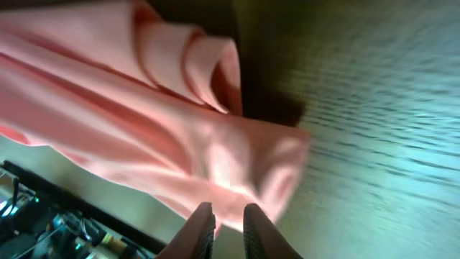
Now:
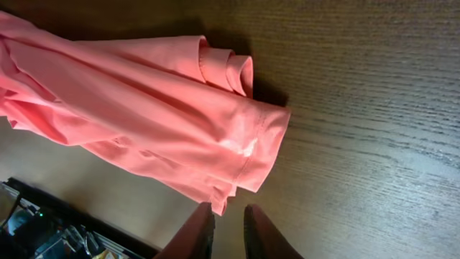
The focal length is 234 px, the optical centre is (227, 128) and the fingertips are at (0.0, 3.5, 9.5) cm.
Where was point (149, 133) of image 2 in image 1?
[99, 151]
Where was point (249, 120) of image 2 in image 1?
[234, 155]
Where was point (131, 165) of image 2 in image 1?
[103, 173]
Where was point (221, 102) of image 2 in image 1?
[186, 122]
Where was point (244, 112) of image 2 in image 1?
[224, 142]
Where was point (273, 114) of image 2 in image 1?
[276, 144]
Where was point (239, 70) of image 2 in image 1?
[210, 68]
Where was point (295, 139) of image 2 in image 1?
[312, 168]
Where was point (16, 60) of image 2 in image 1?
out of view
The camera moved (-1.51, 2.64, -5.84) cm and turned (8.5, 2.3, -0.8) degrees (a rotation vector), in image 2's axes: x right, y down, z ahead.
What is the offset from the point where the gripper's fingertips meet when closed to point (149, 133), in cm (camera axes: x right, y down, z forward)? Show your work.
Match in image 1: (99, 151)
Lens distortion: small
Without the rotation = (99, 151) rotated by (-8.5, -2.3, 0.8) degrees = (82, 186)
Shift in x = 82 - 149 = -67 px
Pixels from centre = 82 - 227 = -145 px
Depth = (focal length · move right - pixels from centre · move ahead) / shift = (234 · (-1.51) - (-145) · (-5.84)) / (-67) = (-353.34 - 846.8) / (-67) = -1200.14 / (-67) = 17.9 cm
Right of the camera = (x - centre x) · depth / focal length = (149 - 227) · 17.9 / 234 = -6.0 cm
Down from the camera = (y - centre y) · depth / focal length = (133 - 128) · 17.9 / 234 = 0.4 cm
From the fingertips = (right, down, depth) - fingertips = (-6.0, 0.4, 17.9) - (0.0, 3.5, 9.5) = (-6.0, -3.1, 8.4) cm
Would closing now pinch that exact spot? no
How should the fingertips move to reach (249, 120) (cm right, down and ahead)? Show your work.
Match in image 1: (234, 155)
Lens distortion: small
Without the rotation = (234, 155) rotated by (-8.5, -2.3, 0.8) degrees = (224, 191)
Shift in y = 191 - 120 = 71 px
Pixels from centre = 191 - 128 = 63 px
Depth = (focal length · move down - pixels from centre · move ahead) / shift = (234 · 2.64 - 63 · (-5.84)) / 71 = (617.76 - (-367.92)) / 71 = 985.68 / 71 = 13.9 cm
Right of the camera = (x - centre x) · depth / focal length = (249 - 227) · 13.9 / 234 = 1.3 cm
Down from the camera = (y - centre y) · depth / focal length = (120 - 128) · 13.9 / 234 = -0.5 cm
From the fingertips = (right, down, depth) - fingertips = (1.3, -0.5, 13.9) - (0.0, 3.5, 9.5) = (1.3, -4.0, 4.4) cm
Would closing now pinch that exact spot? no
